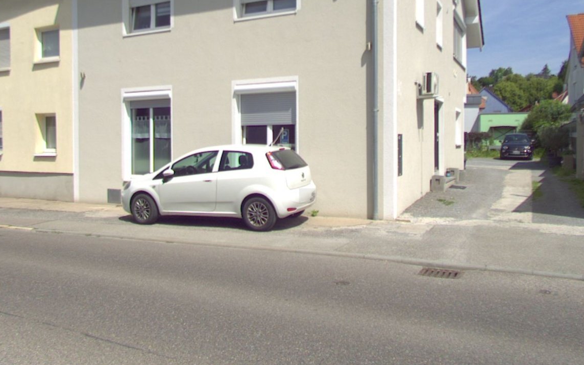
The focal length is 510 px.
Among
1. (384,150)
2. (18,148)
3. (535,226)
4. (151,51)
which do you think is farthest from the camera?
(18,148)

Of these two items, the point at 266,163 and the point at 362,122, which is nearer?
the point at 266,163

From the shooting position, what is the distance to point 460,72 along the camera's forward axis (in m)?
18.6

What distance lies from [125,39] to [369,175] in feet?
22.7

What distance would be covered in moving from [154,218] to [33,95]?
6.77 m

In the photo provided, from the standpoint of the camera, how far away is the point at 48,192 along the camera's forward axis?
1374 centimetres

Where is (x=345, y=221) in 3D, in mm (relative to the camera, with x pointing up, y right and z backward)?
(-696, 994, -9695)

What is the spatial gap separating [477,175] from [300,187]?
1023cm

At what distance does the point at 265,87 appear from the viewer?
418 inches

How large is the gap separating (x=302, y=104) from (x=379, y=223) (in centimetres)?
279

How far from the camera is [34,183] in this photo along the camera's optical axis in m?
14.0

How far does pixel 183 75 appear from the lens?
11.5 m

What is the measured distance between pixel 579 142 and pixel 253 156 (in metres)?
13.6

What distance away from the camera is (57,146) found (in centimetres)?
1343

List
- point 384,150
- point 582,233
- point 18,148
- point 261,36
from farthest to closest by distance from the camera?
point 18,148, point 261,36, point 384,150, point 582,233

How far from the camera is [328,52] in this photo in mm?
10061

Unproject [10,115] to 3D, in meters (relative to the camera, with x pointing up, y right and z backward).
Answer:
(1.88, -8.14, -14.17)

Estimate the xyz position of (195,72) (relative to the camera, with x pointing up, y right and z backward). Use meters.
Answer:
(2.44, -2.22, -11.40)

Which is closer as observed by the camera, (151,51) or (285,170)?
(285,170)

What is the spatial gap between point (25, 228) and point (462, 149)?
49.9 feet

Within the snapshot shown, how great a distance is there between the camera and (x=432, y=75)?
1118cm

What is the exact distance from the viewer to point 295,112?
10.6 meters

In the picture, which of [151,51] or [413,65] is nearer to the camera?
[413,65]
